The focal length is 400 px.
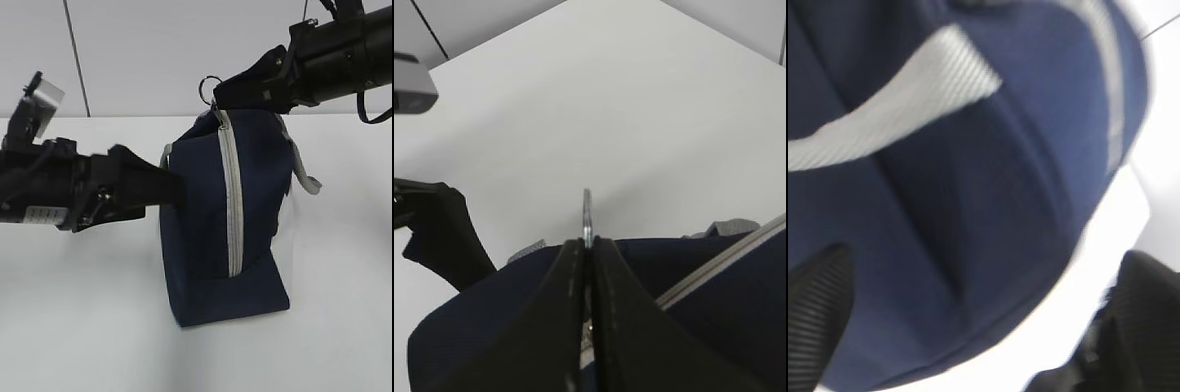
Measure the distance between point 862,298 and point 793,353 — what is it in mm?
71

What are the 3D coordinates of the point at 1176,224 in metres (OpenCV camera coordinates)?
(0.311, 0.046, 0.657)

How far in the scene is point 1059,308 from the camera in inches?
15.27

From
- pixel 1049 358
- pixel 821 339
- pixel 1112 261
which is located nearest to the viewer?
pixel 821 339

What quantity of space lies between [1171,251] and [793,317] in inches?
26.74

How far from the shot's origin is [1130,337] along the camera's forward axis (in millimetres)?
112

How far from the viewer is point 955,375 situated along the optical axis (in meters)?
0.280

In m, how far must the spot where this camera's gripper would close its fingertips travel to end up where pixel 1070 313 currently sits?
0.301

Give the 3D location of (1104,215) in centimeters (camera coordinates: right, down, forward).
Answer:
(15.5, 2.6, 52.1)

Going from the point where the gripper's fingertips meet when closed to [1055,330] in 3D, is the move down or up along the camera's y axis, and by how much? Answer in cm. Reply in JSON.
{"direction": "down", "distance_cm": 9.4}

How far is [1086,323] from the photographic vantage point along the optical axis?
0.409 m

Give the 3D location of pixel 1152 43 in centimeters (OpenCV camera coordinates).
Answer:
(23.3, -21.1, 55.5)

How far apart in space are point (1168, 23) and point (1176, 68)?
0.063m

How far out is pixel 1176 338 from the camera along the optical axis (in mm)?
91

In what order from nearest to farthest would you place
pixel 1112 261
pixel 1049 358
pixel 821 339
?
pixel 821 339, pixel 1049 358, pixel 1112 261

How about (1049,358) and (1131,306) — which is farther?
(1049,358)

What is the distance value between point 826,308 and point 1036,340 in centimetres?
27.8

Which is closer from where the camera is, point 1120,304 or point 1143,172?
point 1120,304

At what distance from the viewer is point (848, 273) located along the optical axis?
11.7 cm

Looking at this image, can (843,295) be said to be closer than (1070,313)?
Yes

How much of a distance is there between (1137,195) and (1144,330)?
21.90 inches

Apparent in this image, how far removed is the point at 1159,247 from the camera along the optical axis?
2.181 feet

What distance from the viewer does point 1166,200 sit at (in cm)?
64.7

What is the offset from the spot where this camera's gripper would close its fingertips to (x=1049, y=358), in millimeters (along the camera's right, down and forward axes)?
(55, 112, 232)

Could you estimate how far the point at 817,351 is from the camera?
0.324ft

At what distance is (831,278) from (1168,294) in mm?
82

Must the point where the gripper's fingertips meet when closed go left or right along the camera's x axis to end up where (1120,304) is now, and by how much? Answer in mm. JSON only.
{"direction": "right", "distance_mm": 38}
